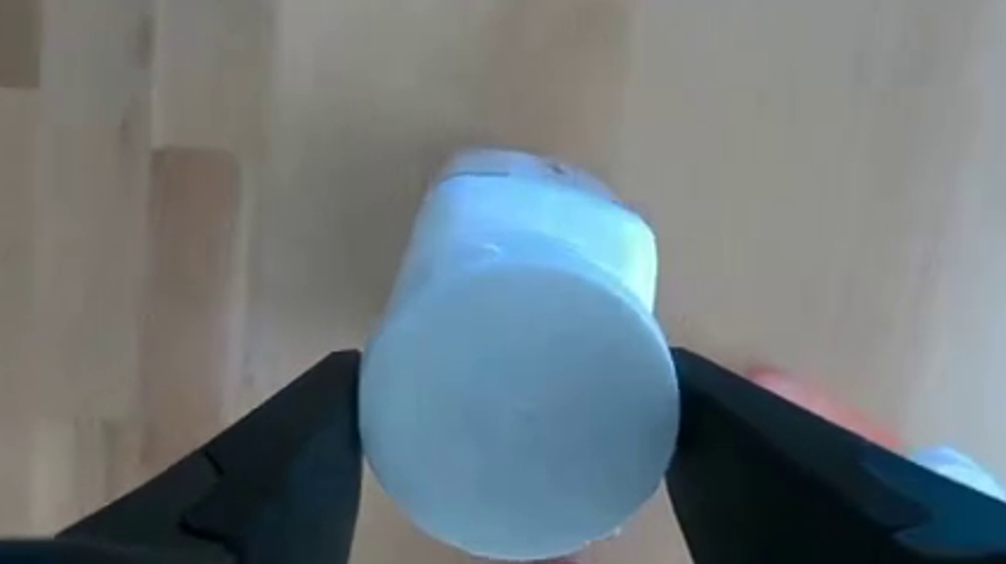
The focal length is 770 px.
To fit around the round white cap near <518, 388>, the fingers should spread 3.7cm.
